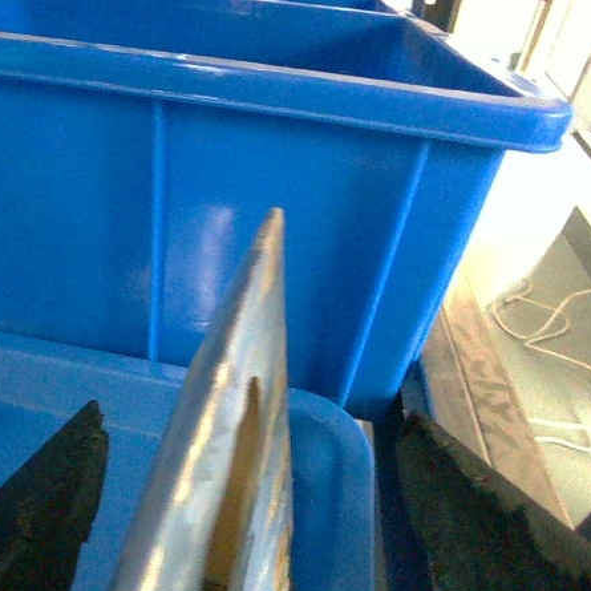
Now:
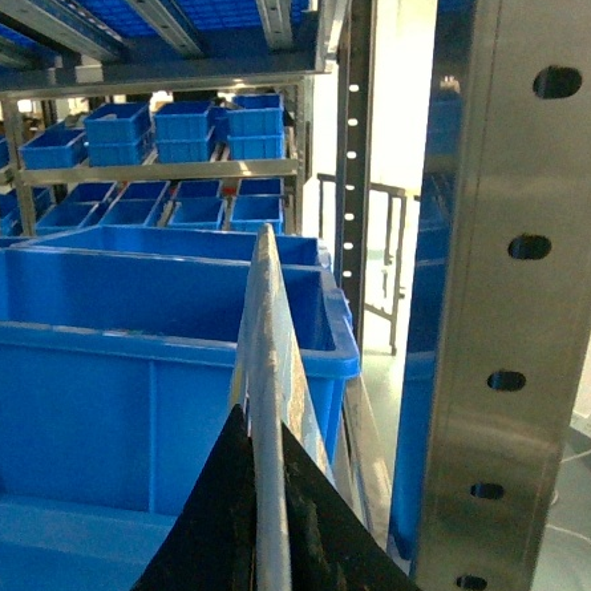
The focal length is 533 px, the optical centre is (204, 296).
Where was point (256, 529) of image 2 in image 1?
on the gripper
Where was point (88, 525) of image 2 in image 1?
[55, 371]
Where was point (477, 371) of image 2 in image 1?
out of view
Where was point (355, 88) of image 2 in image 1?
out of view
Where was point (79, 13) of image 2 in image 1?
out of view
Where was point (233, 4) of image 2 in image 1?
out of view
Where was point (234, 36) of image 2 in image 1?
out of view
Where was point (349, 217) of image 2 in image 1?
out of view
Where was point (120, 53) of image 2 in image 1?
out of view
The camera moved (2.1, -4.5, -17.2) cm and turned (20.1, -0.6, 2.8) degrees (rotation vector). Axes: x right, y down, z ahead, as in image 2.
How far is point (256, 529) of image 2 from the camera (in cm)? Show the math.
In image 1: it moves with the camera, so can't triangulate
Depth by eye ≈ 7.3 cm
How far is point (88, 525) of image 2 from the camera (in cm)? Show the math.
In image 1: (55, 371)
Lens distortion: small
With the camera's turn undone = (55, 371) rotated by (-20.1, 0.6, -2.8) degrees = (52, 589)
Shift in y = 589 − 525 = 64 px
Pixels from centre = 589 − 296 = 293 px
Depth = (focal length × move down − pixels from centre × move ahead) / shift = (533 × (-4.5) − 293 × (-17.2)) / 64 = (-2398.5 − (-5039.6)) / 64 = 2641.1 / 64 = 41.3 cm
